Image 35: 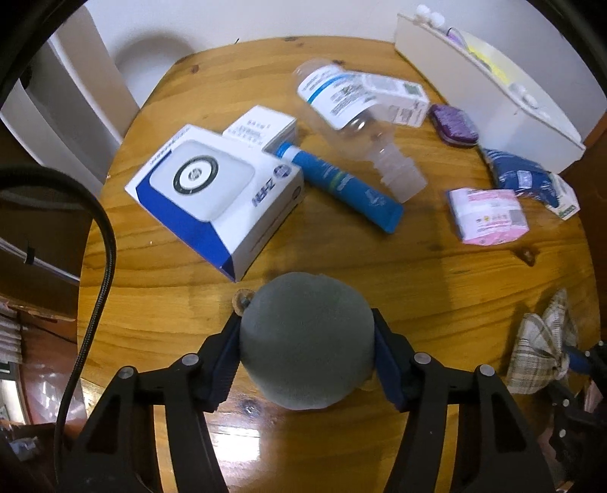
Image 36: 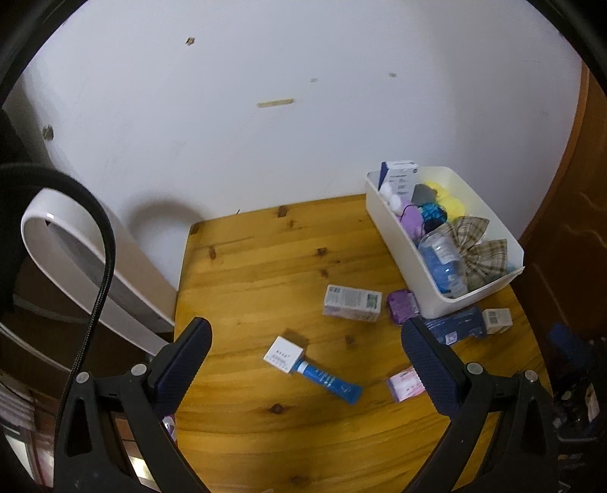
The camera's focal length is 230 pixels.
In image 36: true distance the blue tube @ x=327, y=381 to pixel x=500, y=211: 87.8 centimetres
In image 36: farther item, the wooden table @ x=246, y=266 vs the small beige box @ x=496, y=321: the wooden table
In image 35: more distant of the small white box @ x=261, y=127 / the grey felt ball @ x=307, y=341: the small white box
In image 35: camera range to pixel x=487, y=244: 15.5 centimetres
